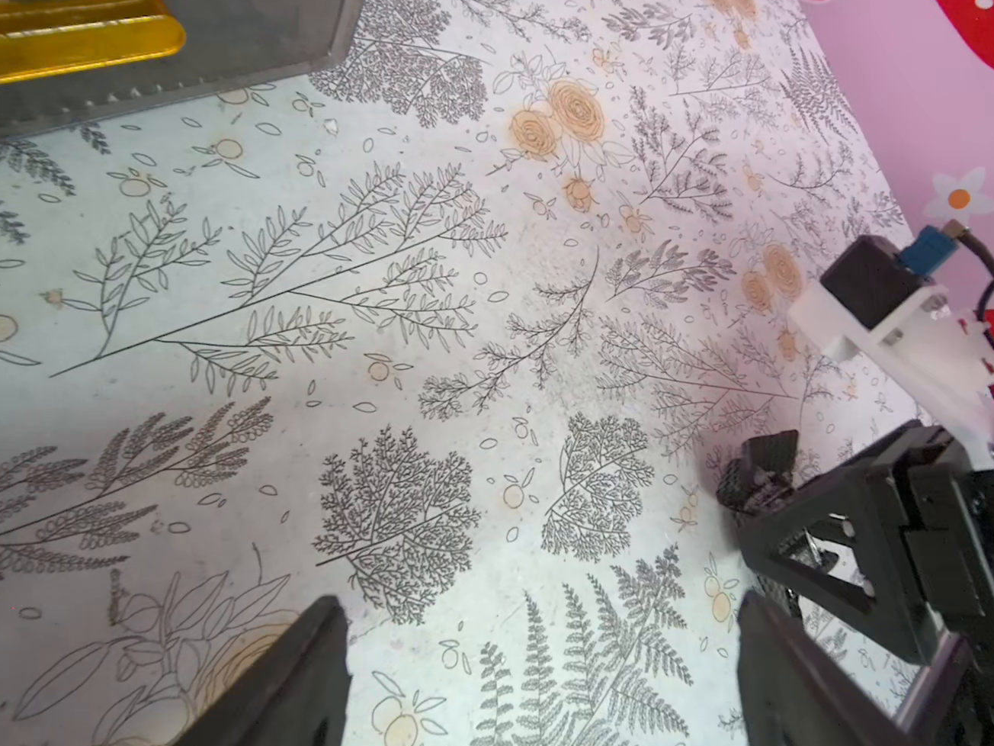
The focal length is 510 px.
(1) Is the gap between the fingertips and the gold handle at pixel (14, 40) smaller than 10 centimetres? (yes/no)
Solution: no
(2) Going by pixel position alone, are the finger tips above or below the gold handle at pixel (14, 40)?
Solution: below
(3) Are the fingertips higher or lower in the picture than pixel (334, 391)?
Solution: lower
